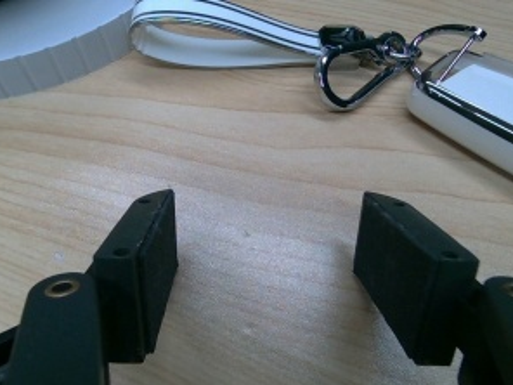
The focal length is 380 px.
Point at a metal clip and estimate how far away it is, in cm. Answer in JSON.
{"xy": [344, 39], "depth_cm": 14.4}
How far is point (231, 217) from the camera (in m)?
0.116
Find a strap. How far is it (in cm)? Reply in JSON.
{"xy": [276, 44], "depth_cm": 13.8}
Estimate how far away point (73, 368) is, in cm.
4.7
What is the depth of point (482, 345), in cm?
6.1
